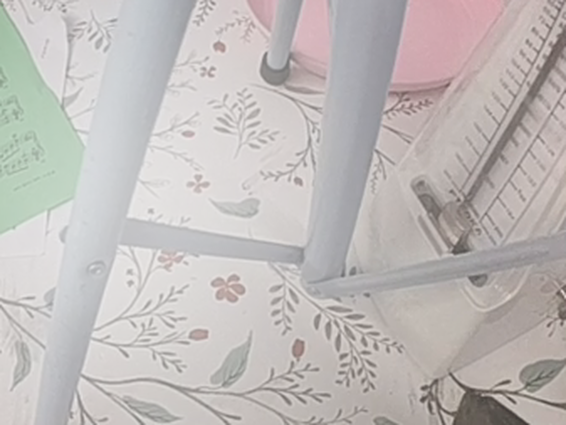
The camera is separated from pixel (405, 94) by 36.9 cm.
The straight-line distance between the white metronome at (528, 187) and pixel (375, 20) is 9.7 cm.
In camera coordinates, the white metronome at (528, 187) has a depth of 19.6 cm.
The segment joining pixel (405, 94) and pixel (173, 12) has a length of 29.5 cm.
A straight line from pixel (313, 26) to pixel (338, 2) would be 27.1 cm long.
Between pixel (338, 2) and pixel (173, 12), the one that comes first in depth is pixel (173, 12).
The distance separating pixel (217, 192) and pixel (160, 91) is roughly 21.8 cm.
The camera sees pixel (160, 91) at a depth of 10.7 cm.
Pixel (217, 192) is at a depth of 32.4 cm.
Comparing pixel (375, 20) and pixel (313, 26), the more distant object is pixel (313, 26).
